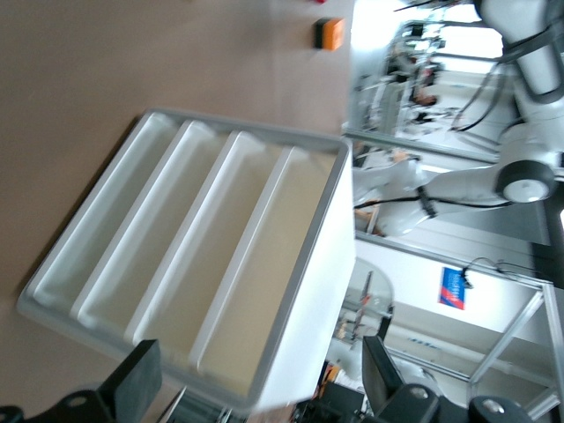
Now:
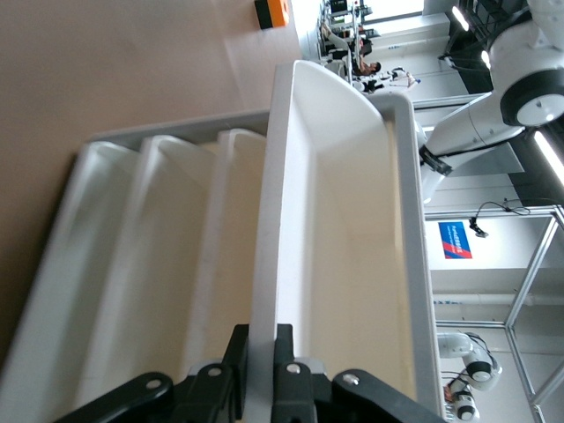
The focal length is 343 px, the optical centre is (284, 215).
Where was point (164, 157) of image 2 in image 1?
[192, 138]
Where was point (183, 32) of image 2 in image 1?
[241, 43]
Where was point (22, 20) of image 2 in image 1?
[134, 28]
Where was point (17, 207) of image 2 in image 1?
[95, 141]
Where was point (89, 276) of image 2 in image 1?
[123, 197]
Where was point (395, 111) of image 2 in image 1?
[338, 152]
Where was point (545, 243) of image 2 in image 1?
[524, 314]
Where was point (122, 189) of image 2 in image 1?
[161, 149]
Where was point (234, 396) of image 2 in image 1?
on the gripper
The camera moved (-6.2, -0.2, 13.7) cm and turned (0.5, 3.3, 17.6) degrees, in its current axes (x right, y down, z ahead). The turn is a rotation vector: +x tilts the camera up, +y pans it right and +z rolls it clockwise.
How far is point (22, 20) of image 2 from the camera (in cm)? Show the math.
Same point in image 1: (134, 28)
Lens distortion: small
Corrected for the turn = (134, 28) rotated by (-0.5, -3.3, -17.6) degrees = (60, 84)
Parallax in y = 84 - 20 = 64 px
Pixels from centre = 84 - 215 = -131 px
Depth = (focal length · move down - pixels from centre · move ahead) / parallax = (343 · (-0.2) - (-131) · 13.7) / 64 = (-68.6 - (-1794.7)) / 64 = 1726.1 / 64 = 27.0 cm
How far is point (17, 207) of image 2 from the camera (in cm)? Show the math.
Same point in image 1: (95, 141)
Lens distortion: small
Corrected for the turn = (95, 141) rotated by (-0.5, -3.3, -17.6) degrees = (55, 207)
Parallax in x = 55 - 17 = 38 px
Pixels from centre = 55 - 284 = -229 px
Depth = (focal length · move right - pixels from centre · move ahead) / parallax = (343 · (-6.2) - (-229) · 13.7) / 38 = (-2126.6 - (-3137.3)) / 38 = 1010.7 / 38 = 26.6 cm
